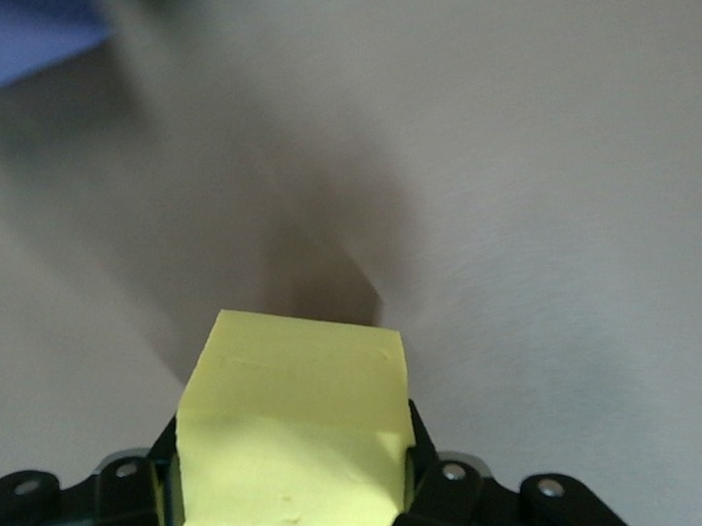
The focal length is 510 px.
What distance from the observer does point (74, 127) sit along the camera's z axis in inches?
6.71

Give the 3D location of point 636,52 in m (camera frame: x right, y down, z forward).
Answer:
(0.090, -0.067, 0.161)

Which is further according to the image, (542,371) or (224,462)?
(542,371)

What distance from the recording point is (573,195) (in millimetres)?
177

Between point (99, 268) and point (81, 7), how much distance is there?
0.089 metres

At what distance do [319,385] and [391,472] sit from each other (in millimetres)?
28

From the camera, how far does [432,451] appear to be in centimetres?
12.9

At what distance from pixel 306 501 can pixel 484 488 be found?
44 mm

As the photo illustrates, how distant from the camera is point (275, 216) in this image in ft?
0.591

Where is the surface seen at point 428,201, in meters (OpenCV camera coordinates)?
(0.027, -0.022, 0.178)

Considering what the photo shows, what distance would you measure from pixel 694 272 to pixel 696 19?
8.5 cm

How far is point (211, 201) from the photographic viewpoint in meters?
0.179

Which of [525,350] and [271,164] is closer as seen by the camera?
[271,164]

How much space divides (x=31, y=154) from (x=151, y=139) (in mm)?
44

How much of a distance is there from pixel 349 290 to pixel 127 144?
0.094 m

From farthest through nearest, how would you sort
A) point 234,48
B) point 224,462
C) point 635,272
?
point 635,272, point 234,48, point 224,462

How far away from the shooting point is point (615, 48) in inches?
6.34

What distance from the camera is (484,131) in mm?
170

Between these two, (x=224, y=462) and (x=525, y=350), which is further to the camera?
(x=525, y=350)

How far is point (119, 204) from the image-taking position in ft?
0.588

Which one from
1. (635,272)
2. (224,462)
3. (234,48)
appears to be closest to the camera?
(224,462)

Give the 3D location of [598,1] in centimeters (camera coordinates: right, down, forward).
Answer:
(7.6, -8.0, 15.7)

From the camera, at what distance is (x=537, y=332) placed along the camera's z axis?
194 millimetres
